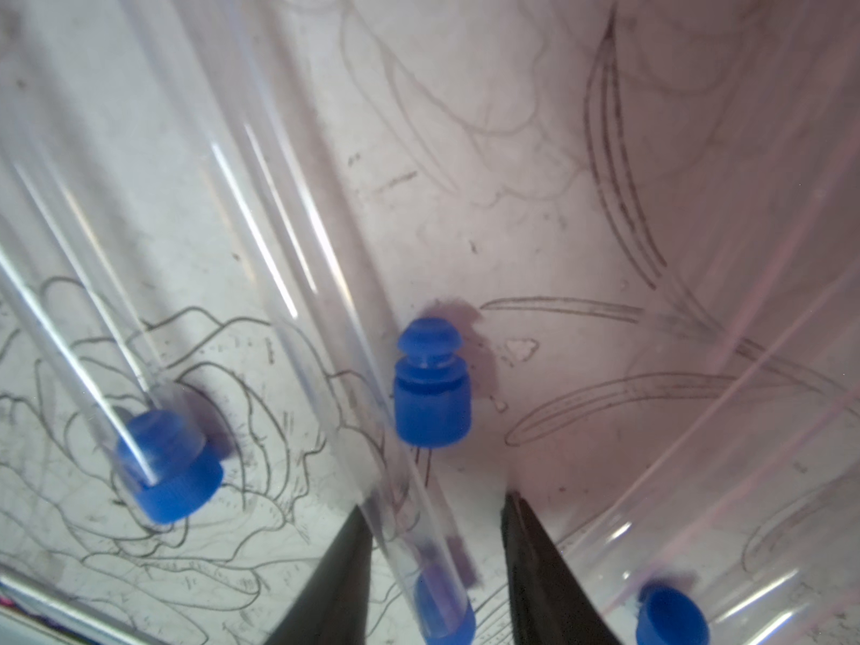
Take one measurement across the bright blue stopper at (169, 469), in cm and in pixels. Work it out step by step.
Physical size ≈ 2.2 cm
Edges: (133, 418), (197, 508)
Size in pixels = sqrt((197 - 133)^2 + (508 - 418)^2) = 110 px
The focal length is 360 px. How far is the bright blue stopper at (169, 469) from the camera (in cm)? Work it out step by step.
Distance = focal length * physical size / size in pixels = 360 * 2.2 / 110 = 7.2 cm
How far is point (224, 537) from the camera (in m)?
0.102
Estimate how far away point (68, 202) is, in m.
0.066
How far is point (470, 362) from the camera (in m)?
0.078
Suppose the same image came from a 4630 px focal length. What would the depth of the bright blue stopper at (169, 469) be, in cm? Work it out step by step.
Distance = focal length * physical size / size in pixels = 4630 * 2.2 / 110 = 92.6 cm
